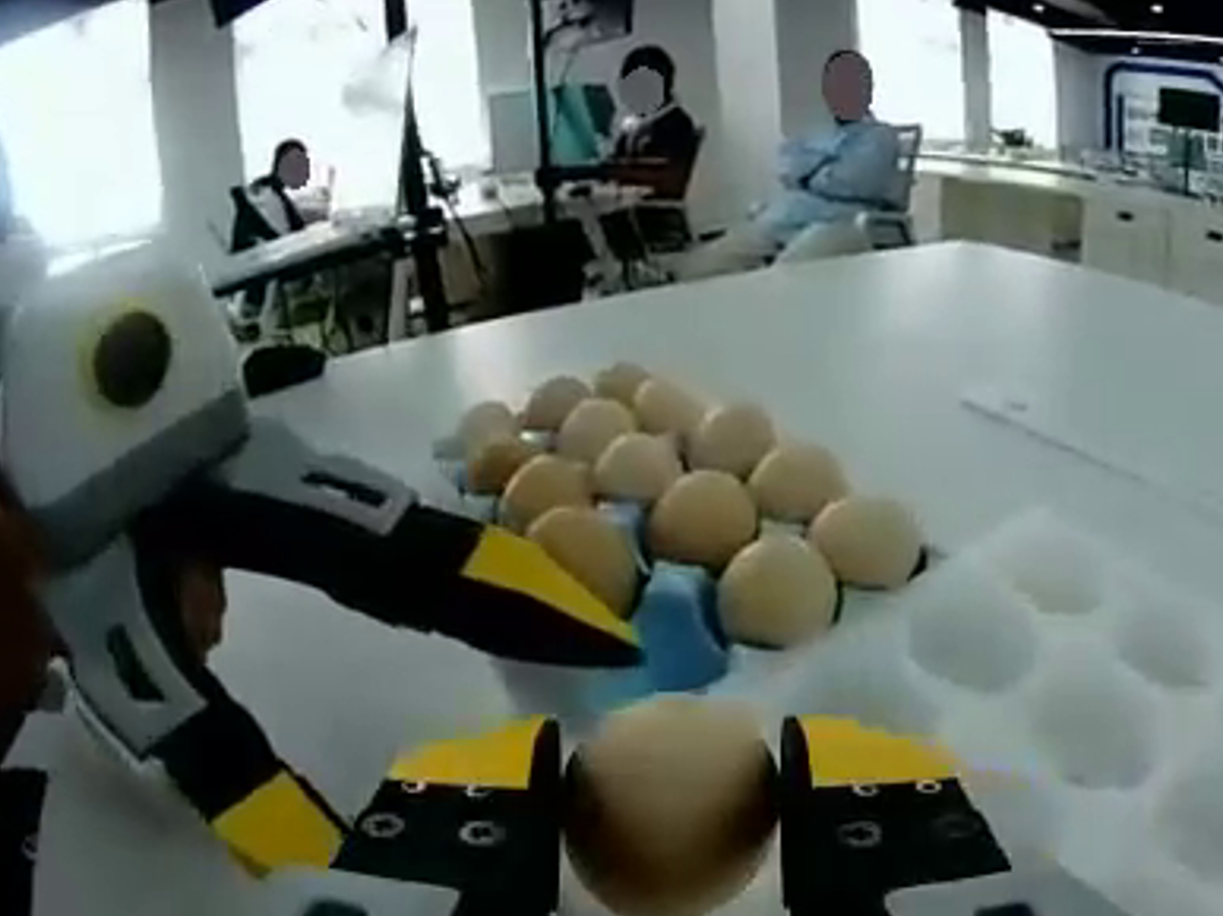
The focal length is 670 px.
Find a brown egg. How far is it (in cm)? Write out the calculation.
Position in the image: (703, 519)
Edges: (667, 556), (741, 483)
Size in the image = sqrt((741 - 667)^2 + (556 - 483)^2) = 104 px
Physical size ≈ 4.0 cm
Distance from the camera = focal length * physical size / size in the image = 670 * 4.0 / 104 = 25.8 cm
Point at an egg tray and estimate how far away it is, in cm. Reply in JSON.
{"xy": [1006, 652], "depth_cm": 18.7}
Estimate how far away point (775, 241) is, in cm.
212.6
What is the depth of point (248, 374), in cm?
55.7
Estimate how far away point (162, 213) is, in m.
3.383
